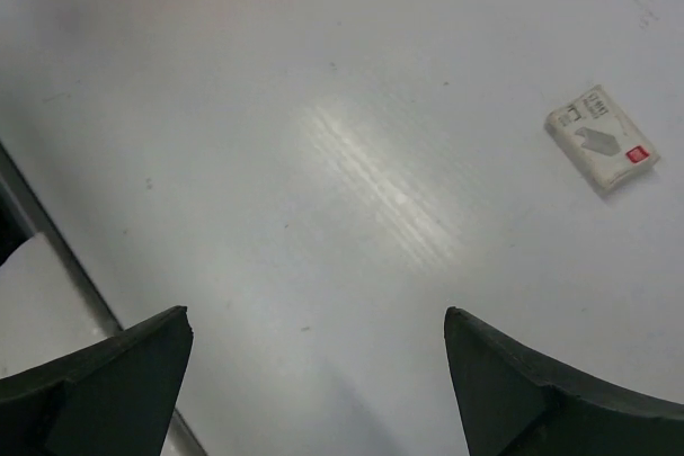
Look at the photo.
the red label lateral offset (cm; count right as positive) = 16.6
